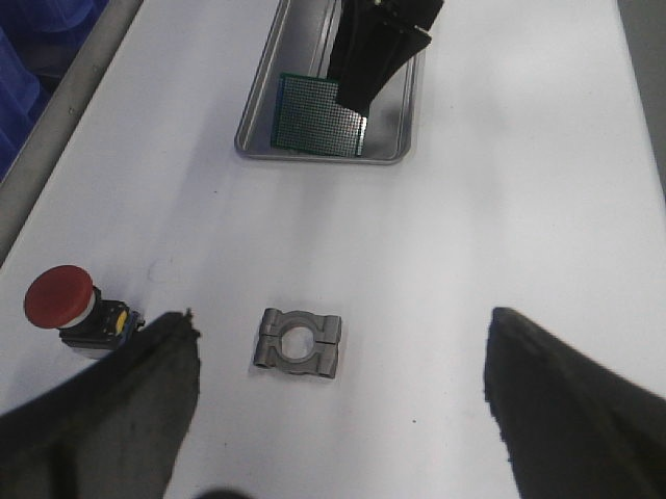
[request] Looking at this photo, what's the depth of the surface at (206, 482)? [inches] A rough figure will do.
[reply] 12
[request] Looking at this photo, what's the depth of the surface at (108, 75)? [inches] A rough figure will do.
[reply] 19
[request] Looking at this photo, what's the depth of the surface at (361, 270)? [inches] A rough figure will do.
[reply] 14
